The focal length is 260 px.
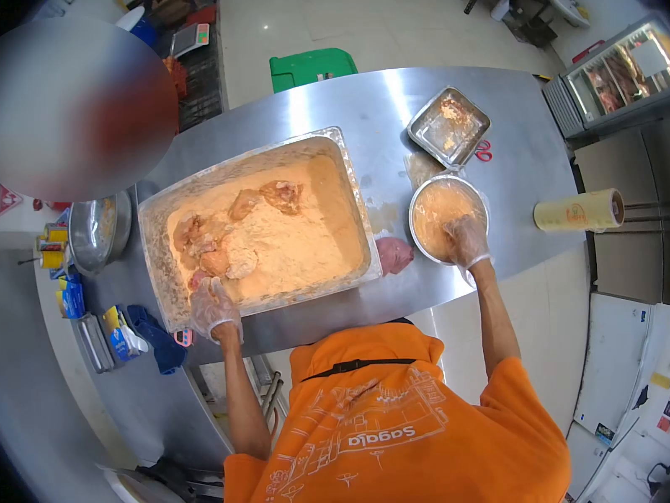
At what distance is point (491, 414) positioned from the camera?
22.7 cm

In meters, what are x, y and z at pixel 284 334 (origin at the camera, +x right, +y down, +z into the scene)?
(-0.139, 0.225, 0.674)

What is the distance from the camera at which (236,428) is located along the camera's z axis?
37.5 centimetres

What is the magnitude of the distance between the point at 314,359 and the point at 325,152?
47.1 cm

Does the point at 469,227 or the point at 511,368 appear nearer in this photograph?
the point at 511,368

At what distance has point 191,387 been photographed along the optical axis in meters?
0.65

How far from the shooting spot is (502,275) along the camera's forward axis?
0.67 meters

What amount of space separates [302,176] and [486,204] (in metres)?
0.47

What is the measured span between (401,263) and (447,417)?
0.42 m

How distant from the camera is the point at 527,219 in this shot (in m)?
0.64

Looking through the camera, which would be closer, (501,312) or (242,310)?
(501,312)

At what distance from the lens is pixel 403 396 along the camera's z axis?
1.085 ft

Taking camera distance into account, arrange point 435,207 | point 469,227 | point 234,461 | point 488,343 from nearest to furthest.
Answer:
point 234,461 < point 488,343 < point 469,227 < point 435,207

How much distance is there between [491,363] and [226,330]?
21.06 inches

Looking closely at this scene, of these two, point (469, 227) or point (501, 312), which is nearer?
point (501, 312)

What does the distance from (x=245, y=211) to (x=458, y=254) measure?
1.665 feet

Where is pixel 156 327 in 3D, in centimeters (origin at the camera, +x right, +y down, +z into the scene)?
(-55.4, 23.0, 62.8)

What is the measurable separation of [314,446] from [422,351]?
35.4 centimetres

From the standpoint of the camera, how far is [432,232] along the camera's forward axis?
587 mm

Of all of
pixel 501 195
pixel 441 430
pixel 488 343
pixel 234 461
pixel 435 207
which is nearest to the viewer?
pixel 441 430

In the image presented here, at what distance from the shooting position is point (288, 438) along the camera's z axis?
1.015 feet

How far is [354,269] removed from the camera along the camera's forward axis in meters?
0.56

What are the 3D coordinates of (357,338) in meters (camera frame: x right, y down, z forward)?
(0.051, 0.199, 0.564)
